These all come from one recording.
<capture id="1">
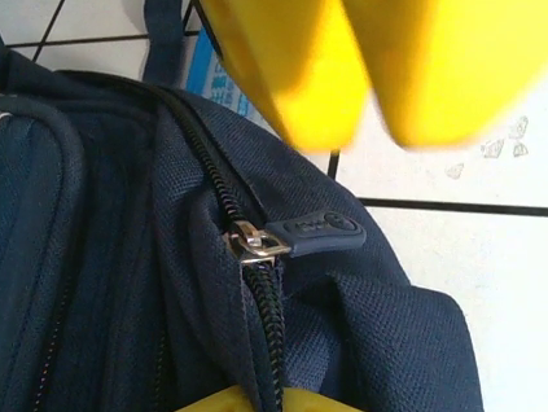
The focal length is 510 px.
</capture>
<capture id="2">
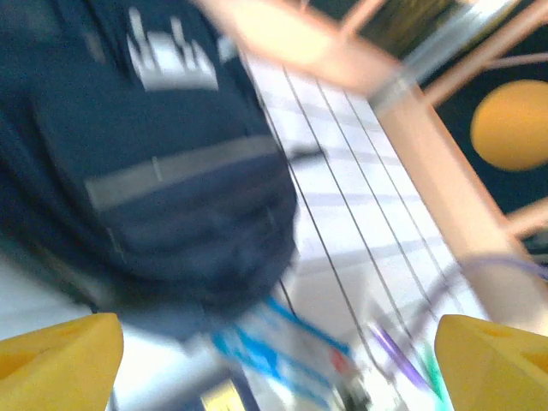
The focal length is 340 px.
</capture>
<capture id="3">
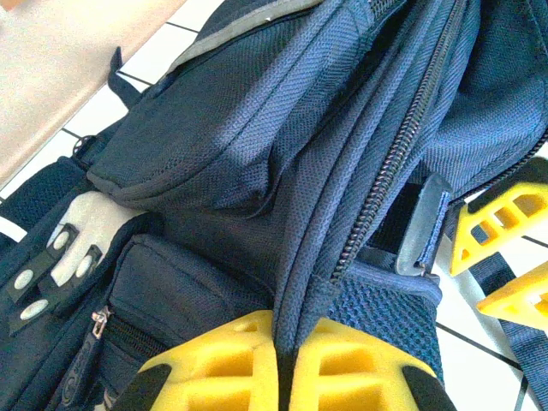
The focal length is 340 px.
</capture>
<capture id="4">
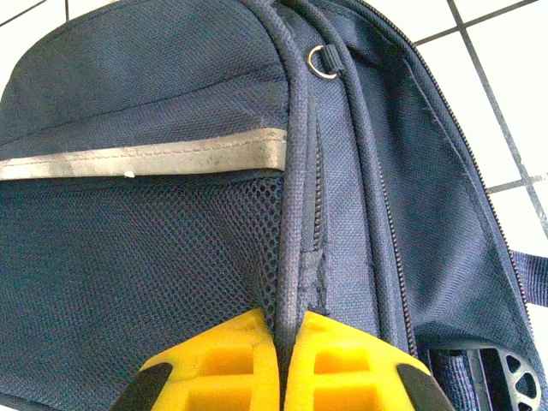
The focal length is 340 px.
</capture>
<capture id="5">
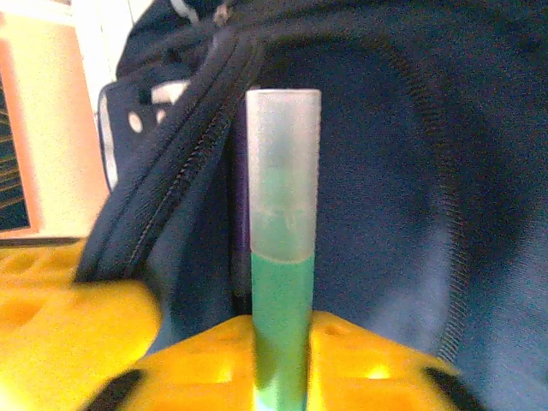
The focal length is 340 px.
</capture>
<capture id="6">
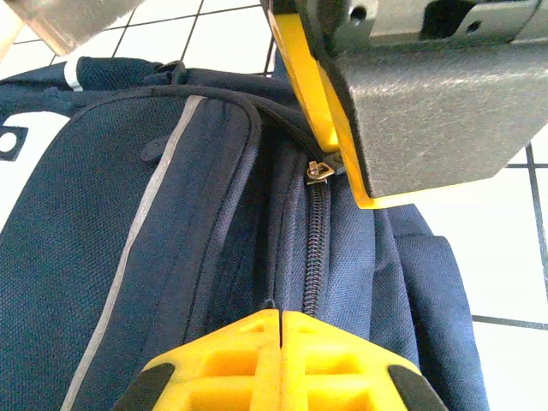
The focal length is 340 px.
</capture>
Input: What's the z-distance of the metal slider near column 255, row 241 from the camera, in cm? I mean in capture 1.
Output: 10.0 centimeters
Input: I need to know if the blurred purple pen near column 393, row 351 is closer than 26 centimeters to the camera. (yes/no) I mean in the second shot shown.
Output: No
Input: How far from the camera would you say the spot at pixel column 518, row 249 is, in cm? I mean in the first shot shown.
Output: 18.8 centimeters
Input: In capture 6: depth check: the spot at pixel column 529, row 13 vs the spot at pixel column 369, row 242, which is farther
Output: The spot at pixel column 369, row 242
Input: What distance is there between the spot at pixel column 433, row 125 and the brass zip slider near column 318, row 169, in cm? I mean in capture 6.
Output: 6.4 centimeters
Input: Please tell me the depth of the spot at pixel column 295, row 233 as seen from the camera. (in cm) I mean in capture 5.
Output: 8.0 centimeters
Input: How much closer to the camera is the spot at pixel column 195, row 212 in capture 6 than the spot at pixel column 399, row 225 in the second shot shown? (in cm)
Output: 50.6 centimeters
